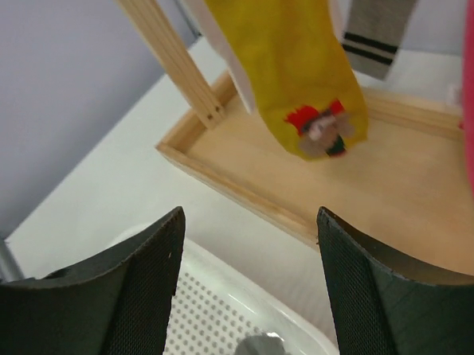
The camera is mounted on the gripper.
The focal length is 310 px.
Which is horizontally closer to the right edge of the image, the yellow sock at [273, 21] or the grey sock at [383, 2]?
the grey sock
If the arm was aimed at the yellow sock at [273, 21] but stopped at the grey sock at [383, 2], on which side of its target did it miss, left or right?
right
